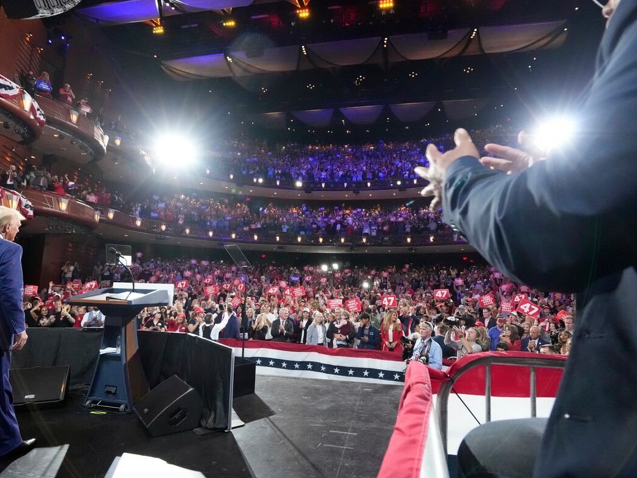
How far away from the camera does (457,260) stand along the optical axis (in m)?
25.7

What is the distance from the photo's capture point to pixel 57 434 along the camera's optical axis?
3.65 metres

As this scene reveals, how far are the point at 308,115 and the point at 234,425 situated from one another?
24.3m

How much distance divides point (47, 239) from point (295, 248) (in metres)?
14.1

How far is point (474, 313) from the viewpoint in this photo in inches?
499

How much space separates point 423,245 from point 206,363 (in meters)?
21.2

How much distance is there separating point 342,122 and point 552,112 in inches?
480

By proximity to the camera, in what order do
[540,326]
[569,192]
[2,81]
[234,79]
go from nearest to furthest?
[569,192] → [540,326] → [2,81] → [234,79]

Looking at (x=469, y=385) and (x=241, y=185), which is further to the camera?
(x=241, y=185)

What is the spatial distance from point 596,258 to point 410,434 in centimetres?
58

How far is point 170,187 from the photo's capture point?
2559 cm

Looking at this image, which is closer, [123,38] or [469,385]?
[469,385]

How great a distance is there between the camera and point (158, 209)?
22.8 meters

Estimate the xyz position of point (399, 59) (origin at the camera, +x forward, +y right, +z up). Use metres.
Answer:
(20.70, 4.07, 9.07)

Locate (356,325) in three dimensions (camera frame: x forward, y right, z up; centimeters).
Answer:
(954, 88, -202)

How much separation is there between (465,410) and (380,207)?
2667cm

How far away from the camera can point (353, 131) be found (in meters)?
29.6

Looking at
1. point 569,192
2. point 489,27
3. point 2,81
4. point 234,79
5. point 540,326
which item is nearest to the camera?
point 569,192

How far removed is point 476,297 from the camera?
596 inches

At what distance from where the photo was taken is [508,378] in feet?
9.70

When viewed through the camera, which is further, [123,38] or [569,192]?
[123,38]

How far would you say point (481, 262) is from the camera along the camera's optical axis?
24.6 metres

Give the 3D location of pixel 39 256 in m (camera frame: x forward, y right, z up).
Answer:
(16.43, -11.49, -0.71)
